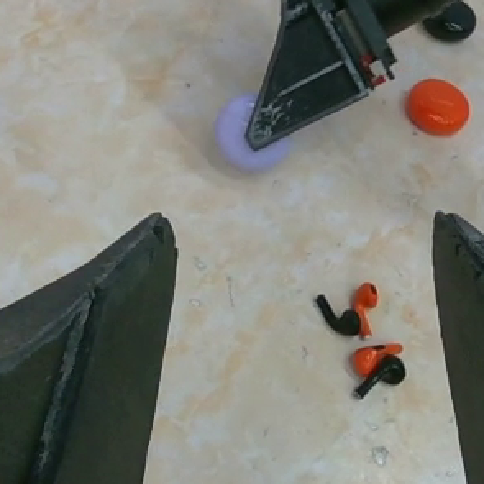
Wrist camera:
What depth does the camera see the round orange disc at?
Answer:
0.482 m or so.
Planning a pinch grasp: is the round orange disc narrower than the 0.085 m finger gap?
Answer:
Yes
